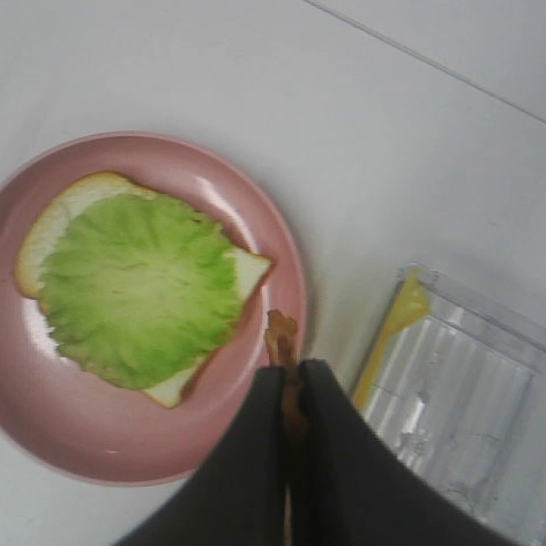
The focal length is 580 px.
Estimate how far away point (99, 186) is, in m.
0.354
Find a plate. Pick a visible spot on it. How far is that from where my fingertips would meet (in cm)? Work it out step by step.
Where the fingertips would meet: at (281, 405), depth ≈ 12.0 cm
Plate: at (101, 432), depth ≈ 35.0 cm
Forward = object depth - fingertip depth = 35.0 - 12.0 = 23.0 cm
Right of the fingertips ≈ -10.9 cm
Down from the fingertips ≈ 7.5 cm
Straight-line distance = √(forward² + right² + down²) = √(23.0² + (-10.9)² + 7.5²) = 26.5 cm
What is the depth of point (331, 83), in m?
0.399
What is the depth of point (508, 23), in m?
0.415
